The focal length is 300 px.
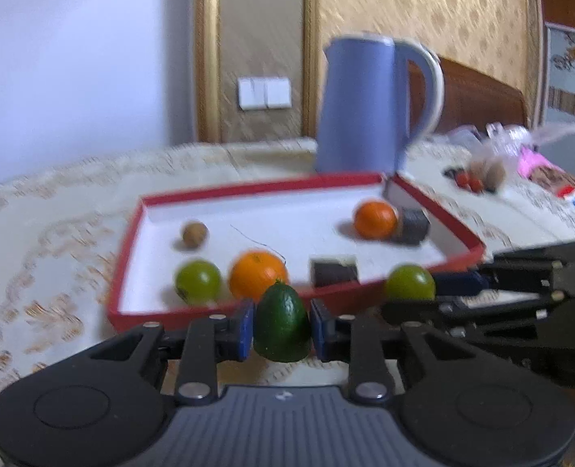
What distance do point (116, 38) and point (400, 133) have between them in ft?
2.672

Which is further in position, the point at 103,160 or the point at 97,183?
the point at 103,160

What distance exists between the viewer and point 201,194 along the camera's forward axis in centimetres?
31.3

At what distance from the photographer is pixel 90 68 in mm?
634

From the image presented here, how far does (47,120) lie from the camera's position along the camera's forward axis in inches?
24.45

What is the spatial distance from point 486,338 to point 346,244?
0.608 feet

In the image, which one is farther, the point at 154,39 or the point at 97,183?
the point at 154,39

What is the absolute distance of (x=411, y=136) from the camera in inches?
15.45

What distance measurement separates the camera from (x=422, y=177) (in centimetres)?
47.6

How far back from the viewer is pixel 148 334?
8.3 cm

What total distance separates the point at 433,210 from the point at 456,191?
180 millimetres

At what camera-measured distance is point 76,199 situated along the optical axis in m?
0.367

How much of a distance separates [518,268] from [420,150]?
1.835ft

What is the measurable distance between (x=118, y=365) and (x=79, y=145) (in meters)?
0.893

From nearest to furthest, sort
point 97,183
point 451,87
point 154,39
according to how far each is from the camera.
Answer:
1. point 97,183
2. point 154,39
3. point 451,87

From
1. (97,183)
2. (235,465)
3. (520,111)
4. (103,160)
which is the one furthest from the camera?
(520,111)

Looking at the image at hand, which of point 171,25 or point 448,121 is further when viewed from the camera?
point 448,121

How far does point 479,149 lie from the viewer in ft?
1.436

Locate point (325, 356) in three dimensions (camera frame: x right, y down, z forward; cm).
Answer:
(1.3, 4.2, 9.8)

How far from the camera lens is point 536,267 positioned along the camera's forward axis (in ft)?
0.463

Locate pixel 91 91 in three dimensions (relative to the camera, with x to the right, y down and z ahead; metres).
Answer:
(-0.562, -0.409, 0.662)

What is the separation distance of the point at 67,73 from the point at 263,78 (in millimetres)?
592

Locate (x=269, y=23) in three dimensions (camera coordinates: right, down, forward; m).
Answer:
(-0.051, -0.603, 0.714)
